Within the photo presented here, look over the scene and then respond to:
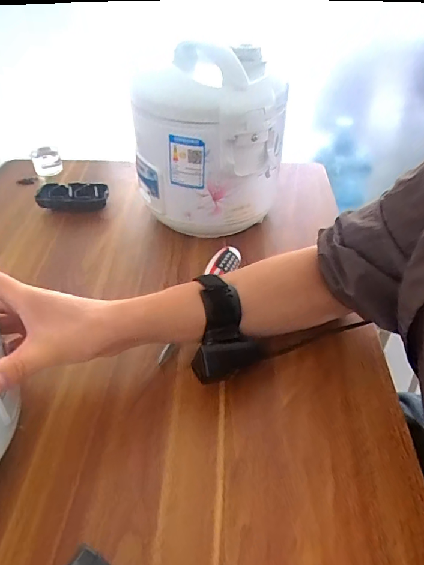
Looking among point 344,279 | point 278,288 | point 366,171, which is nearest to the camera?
point 344,279

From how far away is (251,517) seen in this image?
0.332 metres

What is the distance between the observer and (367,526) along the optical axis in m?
0.327

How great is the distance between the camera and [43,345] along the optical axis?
0.323 m

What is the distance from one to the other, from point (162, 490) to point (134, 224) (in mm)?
386

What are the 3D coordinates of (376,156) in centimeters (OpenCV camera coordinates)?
(60.5, -46.5, 152.0)

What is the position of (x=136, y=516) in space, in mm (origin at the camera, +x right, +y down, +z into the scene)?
(-61, 189, 333)

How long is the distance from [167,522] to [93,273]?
12.80 inches

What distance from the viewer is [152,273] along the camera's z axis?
548 mm

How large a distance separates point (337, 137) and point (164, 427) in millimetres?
1437

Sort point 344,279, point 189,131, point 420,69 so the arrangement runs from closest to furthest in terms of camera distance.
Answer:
point 344,279, point 189,131, point 420,69

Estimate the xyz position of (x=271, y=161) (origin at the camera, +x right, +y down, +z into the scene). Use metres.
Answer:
(0.076, -0.156, 0.529)

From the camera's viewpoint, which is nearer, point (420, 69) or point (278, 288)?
point (278, 288)

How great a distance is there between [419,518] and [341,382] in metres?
0.132

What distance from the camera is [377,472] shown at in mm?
358

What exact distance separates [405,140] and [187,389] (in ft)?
4.067

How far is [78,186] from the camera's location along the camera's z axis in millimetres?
666

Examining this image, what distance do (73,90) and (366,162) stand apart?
4.070 feet

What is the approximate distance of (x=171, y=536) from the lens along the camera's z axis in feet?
1.063

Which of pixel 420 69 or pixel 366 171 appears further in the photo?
pixel 366 171

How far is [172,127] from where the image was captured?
484mm

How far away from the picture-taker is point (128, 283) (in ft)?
1.778

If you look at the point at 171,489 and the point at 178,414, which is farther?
the point at 178,414
